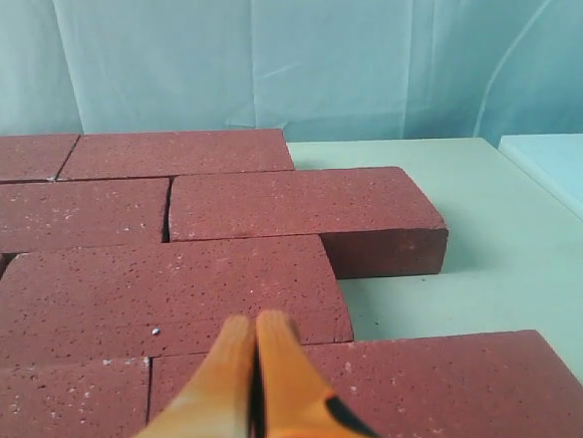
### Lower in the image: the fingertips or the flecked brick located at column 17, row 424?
the flecked brick located at column 17, row 424

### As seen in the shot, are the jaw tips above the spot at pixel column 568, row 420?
yes

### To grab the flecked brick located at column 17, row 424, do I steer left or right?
left

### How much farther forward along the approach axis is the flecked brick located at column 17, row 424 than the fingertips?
10.2 cm

